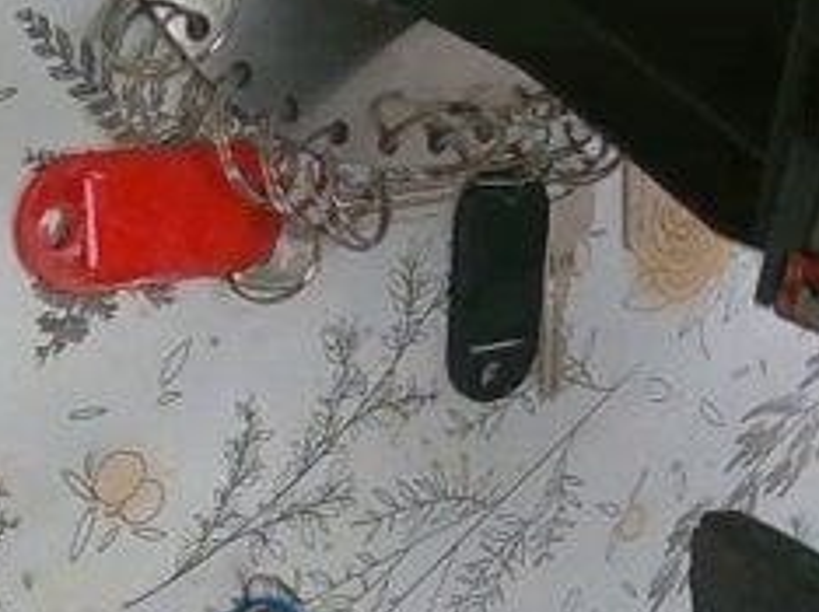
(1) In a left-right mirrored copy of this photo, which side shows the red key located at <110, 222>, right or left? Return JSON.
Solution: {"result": "right"}
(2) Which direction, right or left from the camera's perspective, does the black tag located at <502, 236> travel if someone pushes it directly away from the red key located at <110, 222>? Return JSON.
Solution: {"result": "right"}
